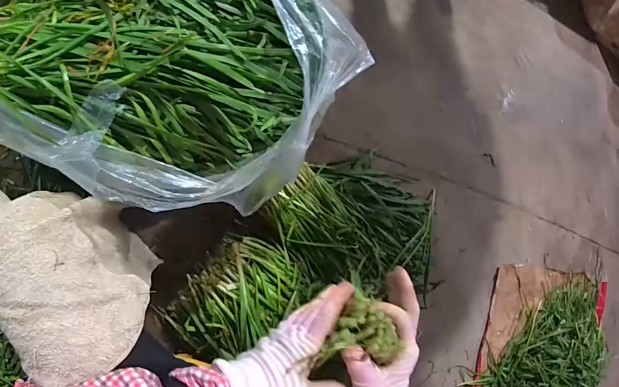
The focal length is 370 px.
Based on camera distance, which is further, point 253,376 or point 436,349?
point 436,349

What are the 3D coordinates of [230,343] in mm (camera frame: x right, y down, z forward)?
(-129, 267, 600)

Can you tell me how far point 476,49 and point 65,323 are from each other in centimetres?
118.6

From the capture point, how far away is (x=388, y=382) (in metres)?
0.33

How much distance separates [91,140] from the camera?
355mm

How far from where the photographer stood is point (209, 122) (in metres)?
0.42

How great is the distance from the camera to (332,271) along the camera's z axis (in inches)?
27.61

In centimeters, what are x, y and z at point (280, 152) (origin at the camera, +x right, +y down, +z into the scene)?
(-3.3, -4.7, 41.6)

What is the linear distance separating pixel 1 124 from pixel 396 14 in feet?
3.20

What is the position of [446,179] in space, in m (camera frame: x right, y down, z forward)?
(0.370, -0.033, 0.934)

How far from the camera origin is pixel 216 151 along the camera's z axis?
44.1 centimetres

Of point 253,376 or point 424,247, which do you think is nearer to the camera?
point 253,376

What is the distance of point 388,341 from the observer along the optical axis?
31.8cm

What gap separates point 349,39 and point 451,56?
70.6 cm

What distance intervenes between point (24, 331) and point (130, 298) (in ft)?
0.43

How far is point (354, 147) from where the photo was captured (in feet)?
2.85

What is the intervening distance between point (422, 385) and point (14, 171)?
1.18 m

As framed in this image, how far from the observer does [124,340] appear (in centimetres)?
31.5

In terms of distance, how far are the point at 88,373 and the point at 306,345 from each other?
0.22 meters

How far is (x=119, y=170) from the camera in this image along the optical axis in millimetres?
389
